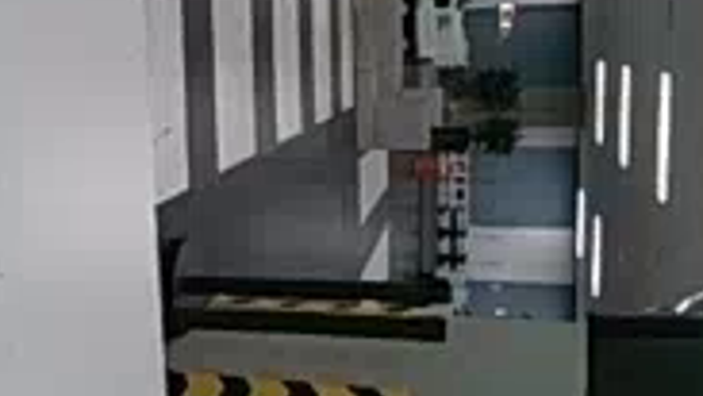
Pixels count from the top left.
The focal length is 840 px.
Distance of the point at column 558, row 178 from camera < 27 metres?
Yes.
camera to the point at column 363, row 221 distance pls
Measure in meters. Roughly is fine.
Approximately 7.0 metres.
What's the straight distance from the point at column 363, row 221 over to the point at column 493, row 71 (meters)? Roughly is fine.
Approximately 7.4 metres.
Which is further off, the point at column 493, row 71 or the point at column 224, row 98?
The point at column 493, row 71.
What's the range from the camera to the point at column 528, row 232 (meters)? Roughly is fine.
Approximately 13.9 metres.
